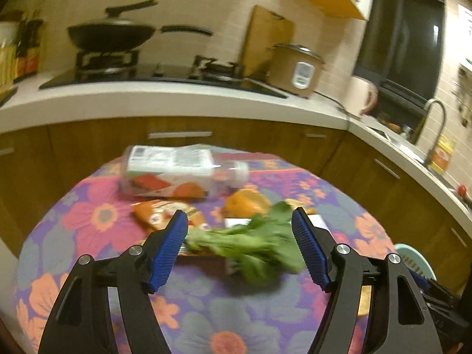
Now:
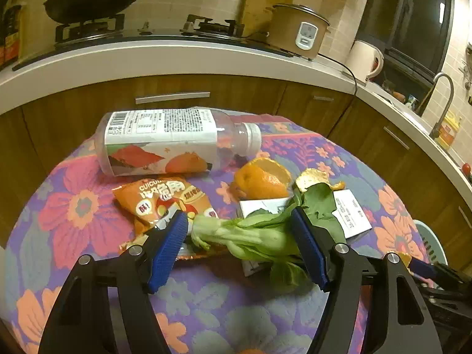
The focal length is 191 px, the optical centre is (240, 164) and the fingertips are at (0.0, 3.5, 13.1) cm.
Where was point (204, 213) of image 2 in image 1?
[200, 226]
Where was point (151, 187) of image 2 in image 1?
[161, 205]
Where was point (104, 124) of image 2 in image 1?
[127, 154]
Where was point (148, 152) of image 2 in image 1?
[160, 179]
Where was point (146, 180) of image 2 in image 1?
[158, 200]
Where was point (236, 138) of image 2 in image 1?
[227, 173]
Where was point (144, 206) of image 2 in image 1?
[156, 218]
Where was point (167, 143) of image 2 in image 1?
[175, 174]
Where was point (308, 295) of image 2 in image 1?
[278, 294]
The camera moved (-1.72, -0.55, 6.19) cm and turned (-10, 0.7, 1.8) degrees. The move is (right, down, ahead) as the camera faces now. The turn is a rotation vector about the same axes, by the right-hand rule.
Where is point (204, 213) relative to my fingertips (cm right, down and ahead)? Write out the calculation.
Same point in image 1: (200, 226)
Lens distortion: too large to triangulate
Estimated depth: about 15.7 cm
Right of the camera: about -3.1 cm
Down from the camera: about 4.2 cm
From the fingertips = (right, down, depth) - fingertips = (-3.1, 4.2, 15.7) - (0.0, 3.5, 13.1) = (-3.1, 0.7, 2.6) cm
Between the fingers? no
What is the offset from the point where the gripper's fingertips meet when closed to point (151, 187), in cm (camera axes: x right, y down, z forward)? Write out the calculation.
Same point in image 1: (161, 205)
Lens distortion: too large to triangulate
Estimated depth: about 16.0 cm
Right of the camera: about -8.2 cm
Down from the camera: about 2.1 cm
From the fingertips = (right, down, depth) - fingertips = (-8.2, 2.1, 16.0) - (0.0, 3.5, 13.1) = (-8.2, -1.4, 2.9) cm
Between the fingers? no
